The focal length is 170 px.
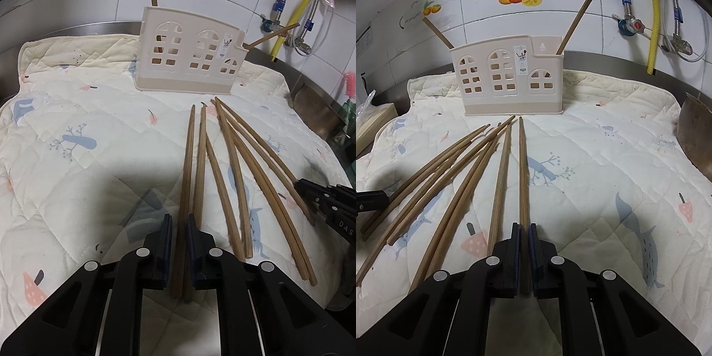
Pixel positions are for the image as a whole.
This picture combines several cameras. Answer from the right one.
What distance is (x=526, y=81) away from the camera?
9.48 inches

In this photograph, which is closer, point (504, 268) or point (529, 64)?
point (504, 268)

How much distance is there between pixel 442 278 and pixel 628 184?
17.7cm

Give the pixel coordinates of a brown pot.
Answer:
(708, 145)

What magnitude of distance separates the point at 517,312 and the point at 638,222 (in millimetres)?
120

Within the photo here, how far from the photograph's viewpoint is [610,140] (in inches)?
8.52

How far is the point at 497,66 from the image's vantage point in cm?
22.5

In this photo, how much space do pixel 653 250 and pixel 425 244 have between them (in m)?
0.19

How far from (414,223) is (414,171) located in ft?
0.30

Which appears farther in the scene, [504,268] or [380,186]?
[380,186]

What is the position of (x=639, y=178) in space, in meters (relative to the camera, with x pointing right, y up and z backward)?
(0.118, 0.001, -0.163)

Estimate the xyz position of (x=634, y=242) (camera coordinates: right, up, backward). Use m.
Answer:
(0.082, -0.051, -0.112)

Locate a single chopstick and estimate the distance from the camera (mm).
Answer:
[523,170], 173 mm

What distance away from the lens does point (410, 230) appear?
124mm

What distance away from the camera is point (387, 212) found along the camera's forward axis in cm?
13.7

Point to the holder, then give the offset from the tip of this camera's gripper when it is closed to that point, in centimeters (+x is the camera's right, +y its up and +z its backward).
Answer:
(511, 82), offset (-2.5, 20.0, -11.7)

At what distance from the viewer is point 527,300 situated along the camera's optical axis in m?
0.09

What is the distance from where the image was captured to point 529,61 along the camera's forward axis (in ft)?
0.71

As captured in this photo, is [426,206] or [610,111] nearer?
[426,206]

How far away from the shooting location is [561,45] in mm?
193
